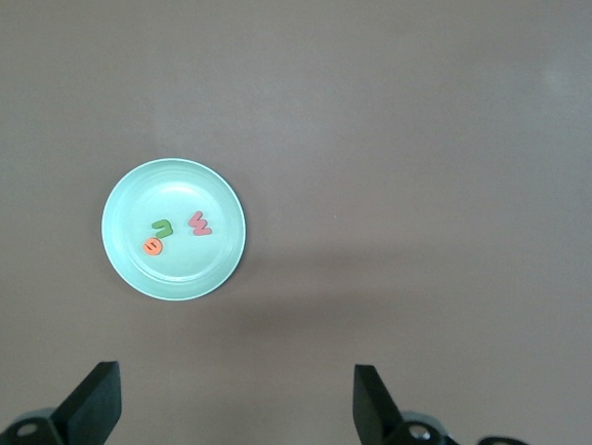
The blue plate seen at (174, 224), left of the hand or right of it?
left
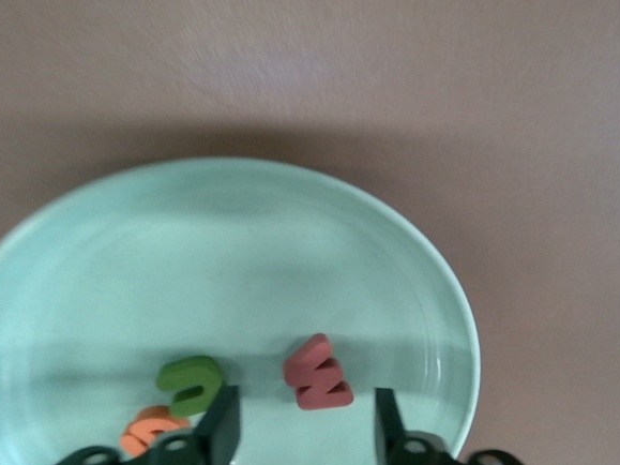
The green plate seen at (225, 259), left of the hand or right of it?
left
